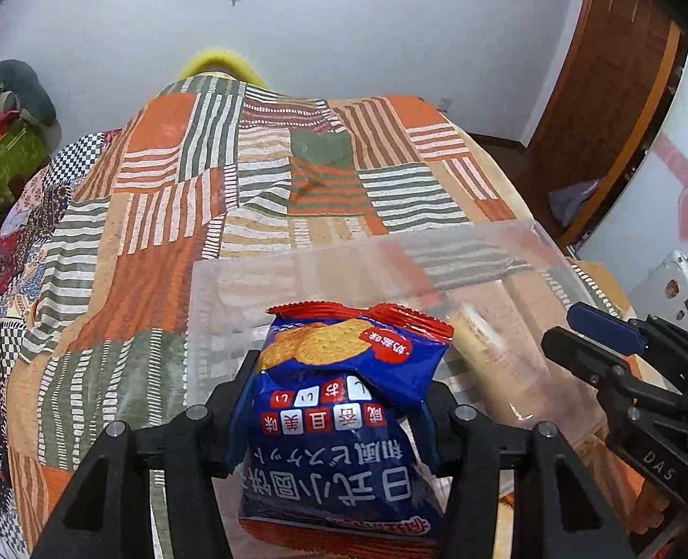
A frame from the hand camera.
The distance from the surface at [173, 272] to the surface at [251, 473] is 22.3 cm.
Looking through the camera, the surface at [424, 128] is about 50.3 cm away.
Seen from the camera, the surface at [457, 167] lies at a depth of 45.5 cm.
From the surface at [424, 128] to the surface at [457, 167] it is 11.8 cm.
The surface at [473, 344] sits 21.0 cm from the camera.
